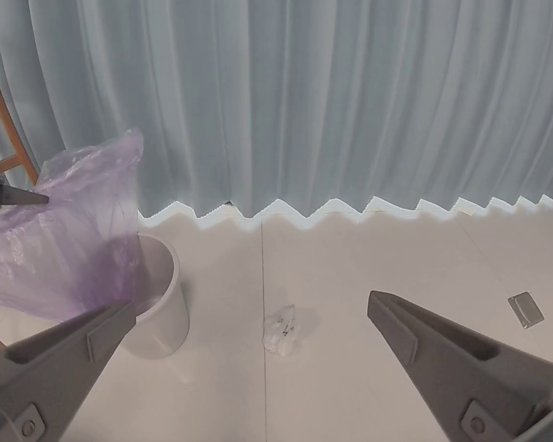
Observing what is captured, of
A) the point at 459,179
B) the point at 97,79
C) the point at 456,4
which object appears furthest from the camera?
the point at 459,179

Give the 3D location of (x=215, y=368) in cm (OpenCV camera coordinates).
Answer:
(-13.3, 34.3, 54.3)

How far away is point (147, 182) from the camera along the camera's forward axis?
0.775 metres

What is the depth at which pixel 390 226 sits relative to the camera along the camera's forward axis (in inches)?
33.87

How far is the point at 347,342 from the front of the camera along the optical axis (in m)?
0.594

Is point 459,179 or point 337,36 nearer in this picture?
point 337,36

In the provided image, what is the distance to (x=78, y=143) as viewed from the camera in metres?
0.628

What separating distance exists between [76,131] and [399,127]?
39.10 inches

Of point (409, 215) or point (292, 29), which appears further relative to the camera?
point (409, 215)

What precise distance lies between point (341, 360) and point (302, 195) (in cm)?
49.3

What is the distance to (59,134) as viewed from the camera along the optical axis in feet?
2.033

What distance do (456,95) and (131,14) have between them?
0.952 m

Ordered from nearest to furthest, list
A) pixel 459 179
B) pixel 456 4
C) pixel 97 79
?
1. pixel 456 4
2. pixel 97 79
3. pixel 459 179

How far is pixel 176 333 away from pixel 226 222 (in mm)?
427

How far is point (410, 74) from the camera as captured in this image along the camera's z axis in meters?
0.573

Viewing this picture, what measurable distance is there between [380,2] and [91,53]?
2.637ft

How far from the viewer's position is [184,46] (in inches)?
19.68

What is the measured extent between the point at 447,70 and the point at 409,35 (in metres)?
0.166

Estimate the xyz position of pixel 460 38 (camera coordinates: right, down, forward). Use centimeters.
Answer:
(52.4, -46.8, 49.5)

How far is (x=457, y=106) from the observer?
63.5 centimetres

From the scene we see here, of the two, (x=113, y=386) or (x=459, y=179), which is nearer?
(x=113, y=386)

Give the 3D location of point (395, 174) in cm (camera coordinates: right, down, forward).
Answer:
(40.4, -14.7, 81.1)

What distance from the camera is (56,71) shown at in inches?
18.53
